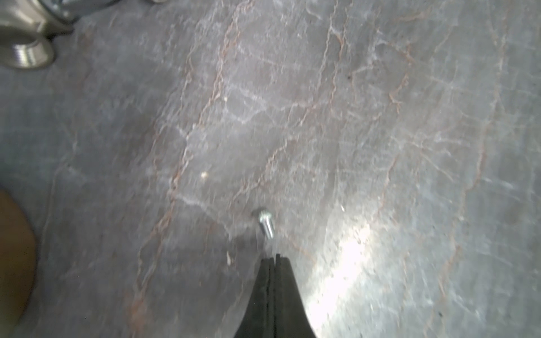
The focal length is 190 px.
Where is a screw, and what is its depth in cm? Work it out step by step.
Location: (265, 216)
Edge pixels: (264, 209), (268, 238)
Apparent span = sqrt((268 - 264)^2 + (238 - 209)^2) = 29 px
Actual span ≈ 1.6 cm
Depth = focal length * actual span / apparent span = 190 * 1.6 / 29 = 10.5 cm
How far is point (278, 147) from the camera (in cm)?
11.5
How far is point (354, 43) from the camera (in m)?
0.125
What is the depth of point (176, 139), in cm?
11.1
